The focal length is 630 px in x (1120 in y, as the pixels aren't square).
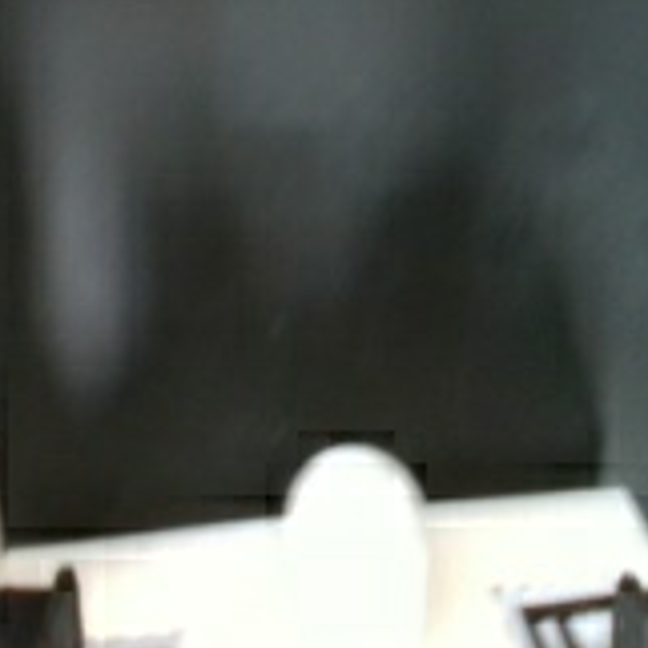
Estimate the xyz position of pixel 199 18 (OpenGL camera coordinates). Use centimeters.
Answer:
(-1.8, 2.6, -9.3)

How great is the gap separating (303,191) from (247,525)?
3.7 centimetres

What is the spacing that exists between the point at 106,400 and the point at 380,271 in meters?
0.048

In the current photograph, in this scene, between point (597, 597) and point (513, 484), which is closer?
point (597, 597)

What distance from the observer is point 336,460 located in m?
0.112

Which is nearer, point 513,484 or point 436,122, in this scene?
point 436,122

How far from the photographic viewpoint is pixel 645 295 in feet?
0.386

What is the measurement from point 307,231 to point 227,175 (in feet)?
0.047

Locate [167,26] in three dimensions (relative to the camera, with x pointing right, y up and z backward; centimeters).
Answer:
(-2.3, 2.5, -9.3)

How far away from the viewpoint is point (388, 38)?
98 mm

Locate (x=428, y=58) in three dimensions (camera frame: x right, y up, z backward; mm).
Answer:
(16, 24, -100)

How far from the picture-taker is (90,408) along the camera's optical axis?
0.107 metres

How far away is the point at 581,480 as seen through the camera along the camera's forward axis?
126 mm

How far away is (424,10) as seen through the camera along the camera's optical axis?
98 millimetres

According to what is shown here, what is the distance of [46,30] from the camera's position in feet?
0.296

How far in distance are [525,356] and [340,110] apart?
0.044 meters

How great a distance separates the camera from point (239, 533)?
0.114m

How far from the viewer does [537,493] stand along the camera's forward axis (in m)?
0.125

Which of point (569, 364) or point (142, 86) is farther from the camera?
point (569, 364)

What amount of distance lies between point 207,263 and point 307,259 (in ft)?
0.055

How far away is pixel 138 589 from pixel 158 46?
1.83 inches
